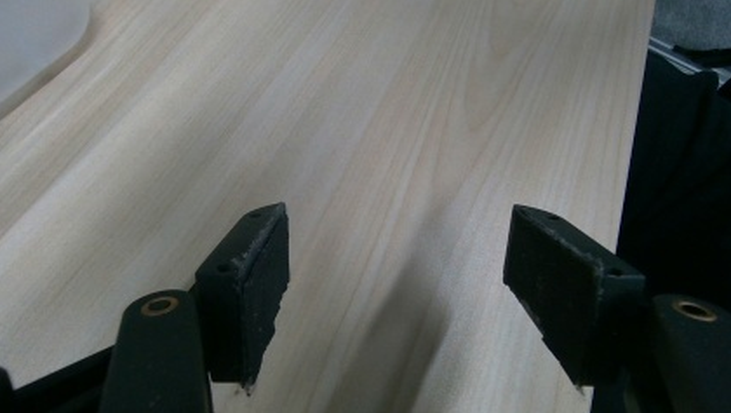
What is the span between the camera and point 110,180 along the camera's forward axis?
12.7 cm

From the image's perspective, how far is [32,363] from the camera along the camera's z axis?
4.17 inches

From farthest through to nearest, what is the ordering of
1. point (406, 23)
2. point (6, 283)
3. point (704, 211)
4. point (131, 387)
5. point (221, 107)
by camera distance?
1. point (704, 211)
2. point (406, 23)
3. point (221, 107)
4. point (6, 283)
5. point (131, 387)

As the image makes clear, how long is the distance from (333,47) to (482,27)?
7.3cm

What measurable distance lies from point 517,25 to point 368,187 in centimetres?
11.5

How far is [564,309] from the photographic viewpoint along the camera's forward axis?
7.5 centimetres

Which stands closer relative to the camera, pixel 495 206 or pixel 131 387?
pixel 131 387

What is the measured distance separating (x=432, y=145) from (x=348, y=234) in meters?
0.05

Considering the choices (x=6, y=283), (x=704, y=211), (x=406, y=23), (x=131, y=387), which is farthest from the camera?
(x=704, y=211)

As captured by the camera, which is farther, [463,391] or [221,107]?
[221,107]

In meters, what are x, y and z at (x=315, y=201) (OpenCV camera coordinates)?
(-0.018, -0.002, 0.135)

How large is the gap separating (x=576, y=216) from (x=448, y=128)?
62 mm

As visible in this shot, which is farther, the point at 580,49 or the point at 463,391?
the point at 580,49

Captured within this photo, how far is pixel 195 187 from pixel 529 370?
0.424 ft

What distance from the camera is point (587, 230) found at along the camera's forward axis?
147 millimetres

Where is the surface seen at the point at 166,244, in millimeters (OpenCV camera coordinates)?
(-65, 12, 122)

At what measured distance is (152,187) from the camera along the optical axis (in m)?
0.13

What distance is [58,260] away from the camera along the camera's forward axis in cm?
11.6

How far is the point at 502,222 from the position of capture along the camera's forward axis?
5.62 inches

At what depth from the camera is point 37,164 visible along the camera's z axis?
12.5cm

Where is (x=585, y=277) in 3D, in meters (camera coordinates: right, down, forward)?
(0.041, 0.013, 0.069)

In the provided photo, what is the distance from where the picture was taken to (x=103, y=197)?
0.409 feet

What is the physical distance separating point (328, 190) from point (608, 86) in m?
0.14
